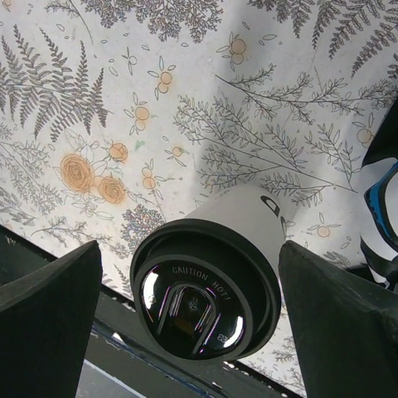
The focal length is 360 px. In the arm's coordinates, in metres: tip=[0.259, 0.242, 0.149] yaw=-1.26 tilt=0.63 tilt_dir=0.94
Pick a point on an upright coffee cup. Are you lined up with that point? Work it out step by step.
Upright coffee cup: pixel (210, 278)
Going straight down, the gripper lands at: (266, 161)
Offset right in the picture ≈ 0.000 m
Offset up in the picture ≈ -0.029 m
Picture right, in the arm's axes = (cos(yaw), sin(yaw)) = (cos(-1.26), sin(-1.26)) = (0.306, -0.952)
Picture up, in the arm's axes = (-sin(yaw), cos(yaw)) = (0.952, 0.306)
Move = offset right × picture right + offset up × picture up = 0.000 × (0.306, -0.952) + (-0.029) × (0.952, 0.306) = (-0.028, -0.009) m
Target = tip + move = (0.259, 0.242) + (-0.028, -0.009) = (0.231, 0.233) m
Length of the move = √((-0.028)² + (-0.009)²) = 0.029 m
Lined up (within 0.02 m)? 0.029 ≥ 0.02, so no
